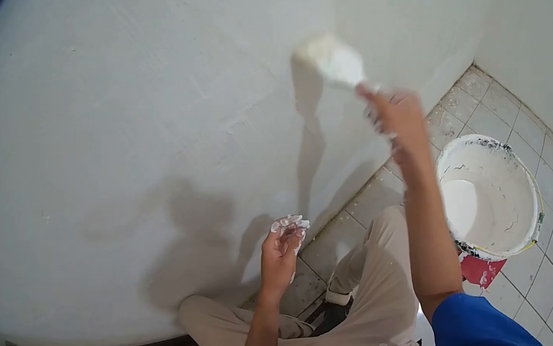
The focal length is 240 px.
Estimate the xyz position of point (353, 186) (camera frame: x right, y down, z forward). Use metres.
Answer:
(0.333, 0.059, 0.980)

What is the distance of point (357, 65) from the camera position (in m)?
0.282

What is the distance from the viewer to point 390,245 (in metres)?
0.441

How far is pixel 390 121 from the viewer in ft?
0.772

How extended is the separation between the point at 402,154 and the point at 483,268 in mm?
519

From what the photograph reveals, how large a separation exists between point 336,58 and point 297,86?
0.300 feet

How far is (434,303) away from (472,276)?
32.9 cm

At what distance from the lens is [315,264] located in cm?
100.2

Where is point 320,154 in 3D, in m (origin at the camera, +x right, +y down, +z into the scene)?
(0.107, -0.045, 0.570)

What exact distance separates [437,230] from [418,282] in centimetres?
9.7

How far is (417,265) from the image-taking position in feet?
0.899

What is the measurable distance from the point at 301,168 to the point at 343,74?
0.975 feet

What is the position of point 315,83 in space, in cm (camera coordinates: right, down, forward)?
(6.2, -15.2, 37.5)

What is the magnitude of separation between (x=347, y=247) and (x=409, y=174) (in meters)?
0.841

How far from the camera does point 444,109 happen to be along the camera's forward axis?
1.182 m

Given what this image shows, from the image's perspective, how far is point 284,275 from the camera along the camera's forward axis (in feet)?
1.126

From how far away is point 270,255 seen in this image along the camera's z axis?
0.358 m

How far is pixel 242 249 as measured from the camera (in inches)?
23.53
